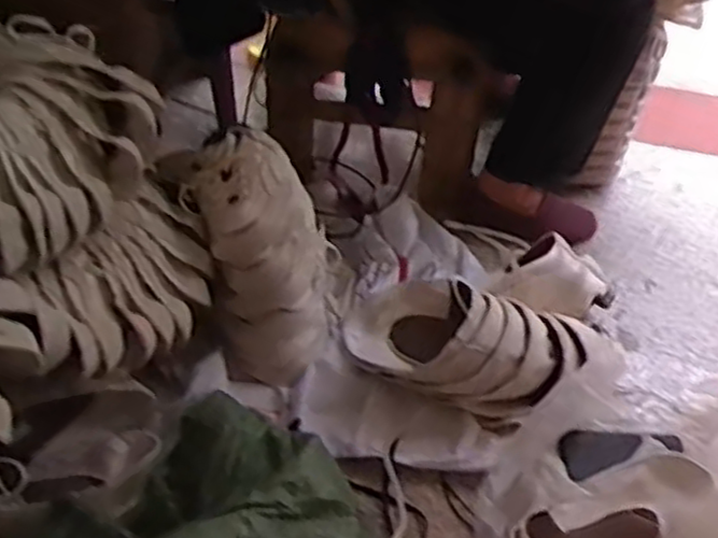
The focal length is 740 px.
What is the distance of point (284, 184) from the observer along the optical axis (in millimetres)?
978

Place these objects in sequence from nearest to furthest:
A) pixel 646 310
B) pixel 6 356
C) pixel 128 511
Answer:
1. pixel 6 356
2. pixel 128 511
3. pixel 646 310

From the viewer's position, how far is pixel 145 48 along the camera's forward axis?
1202mm

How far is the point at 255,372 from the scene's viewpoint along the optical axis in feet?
3.491

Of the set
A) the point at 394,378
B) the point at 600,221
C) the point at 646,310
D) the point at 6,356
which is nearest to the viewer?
the point at 6,356

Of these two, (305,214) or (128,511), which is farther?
(305,214)

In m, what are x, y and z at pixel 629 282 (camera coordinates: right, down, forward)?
(0.435, 0.022, 1.197)

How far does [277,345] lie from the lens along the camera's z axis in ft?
3.390

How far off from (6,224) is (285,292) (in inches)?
14.83

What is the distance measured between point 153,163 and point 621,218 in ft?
2.631

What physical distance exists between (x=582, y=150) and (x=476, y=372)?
0.495 m

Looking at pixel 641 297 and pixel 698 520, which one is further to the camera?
pixel 641 297

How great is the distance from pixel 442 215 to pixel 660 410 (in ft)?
1.623

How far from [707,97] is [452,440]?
1.147 m

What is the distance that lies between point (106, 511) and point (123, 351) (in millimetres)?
173

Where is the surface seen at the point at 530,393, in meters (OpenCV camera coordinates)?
(0.219, 0.159, 0.951)

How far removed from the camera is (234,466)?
0.836 meters

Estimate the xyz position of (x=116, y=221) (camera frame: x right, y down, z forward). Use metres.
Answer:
(-0.281, -0.056, 0.861)

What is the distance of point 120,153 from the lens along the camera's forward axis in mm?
849

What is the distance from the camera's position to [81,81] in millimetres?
876

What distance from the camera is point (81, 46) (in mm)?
904

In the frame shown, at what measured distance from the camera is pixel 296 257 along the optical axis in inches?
38.89
